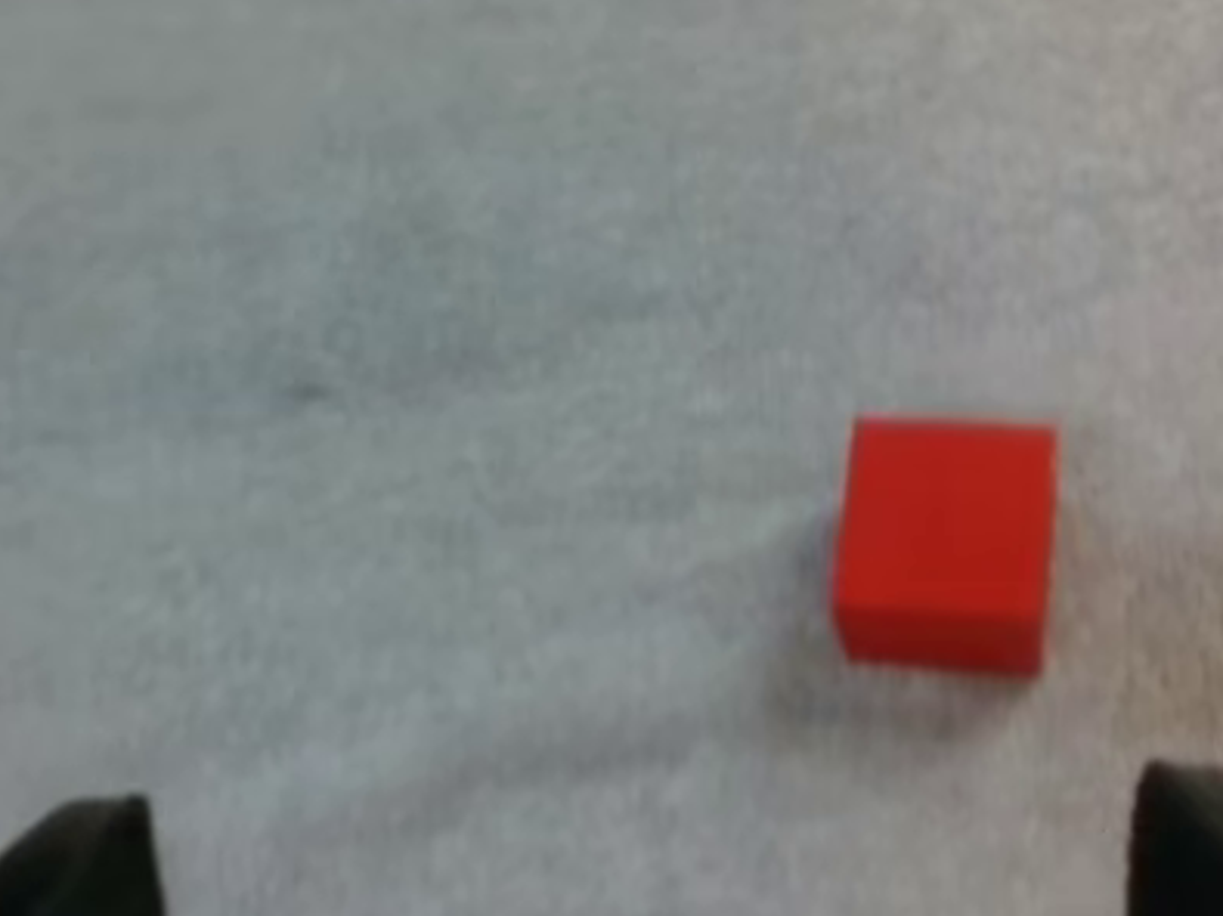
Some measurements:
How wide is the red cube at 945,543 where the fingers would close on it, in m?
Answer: 0.041 m
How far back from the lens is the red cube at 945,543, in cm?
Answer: 36.1 cm
